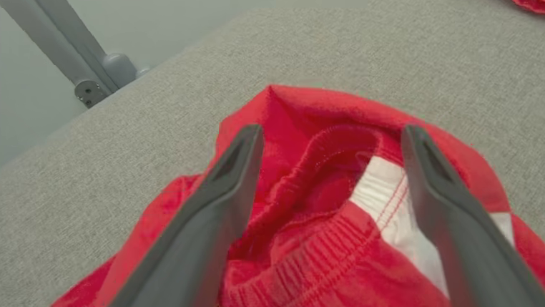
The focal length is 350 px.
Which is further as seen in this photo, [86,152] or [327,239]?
[86,152]

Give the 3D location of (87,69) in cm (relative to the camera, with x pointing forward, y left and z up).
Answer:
(58.7, 29.5, 13.6)

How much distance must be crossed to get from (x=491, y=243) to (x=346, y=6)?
310mm

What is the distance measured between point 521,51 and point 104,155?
33.0 centimetres

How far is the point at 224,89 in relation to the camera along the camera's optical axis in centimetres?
29.2

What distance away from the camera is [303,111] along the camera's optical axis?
0.563 feet

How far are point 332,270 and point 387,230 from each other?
23 mm

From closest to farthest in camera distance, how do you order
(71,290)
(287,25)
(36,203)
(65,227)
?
1. (71,290)
2. (65,227)
3. (36,203)
4. (287,25)

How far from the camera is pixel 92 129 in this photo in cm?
31.3

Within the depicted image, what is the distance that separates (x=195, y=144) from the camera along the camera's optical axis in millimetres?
260

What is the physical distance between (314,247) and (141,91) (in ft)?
0.858

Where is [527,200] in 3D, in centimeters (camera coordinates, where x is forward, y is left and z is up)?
(18.1, -14.2, -2.7)

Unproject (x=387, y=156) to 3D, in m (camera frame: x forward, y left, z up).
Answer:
(0.130, -0.044, -0.001)

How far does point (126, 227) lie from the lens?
0.233m

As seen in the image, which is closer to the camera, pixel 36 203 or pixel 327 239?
pixel 327 239

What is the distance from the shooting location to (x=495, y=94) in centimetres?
22.2

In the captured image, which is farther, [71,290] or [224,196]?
[71,290]

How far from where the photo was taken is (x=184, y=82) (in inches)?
12.57

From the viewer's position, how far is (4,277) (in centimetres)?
23.7

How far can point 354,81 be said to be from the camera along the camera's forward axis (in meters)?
0.259

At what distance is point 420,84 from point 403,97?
1.9 centimetres

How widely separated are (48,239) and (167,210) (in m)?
0.106

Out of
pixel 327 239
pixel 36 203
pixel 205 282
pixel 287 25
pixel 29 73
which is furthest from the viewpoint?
pixel 29 73
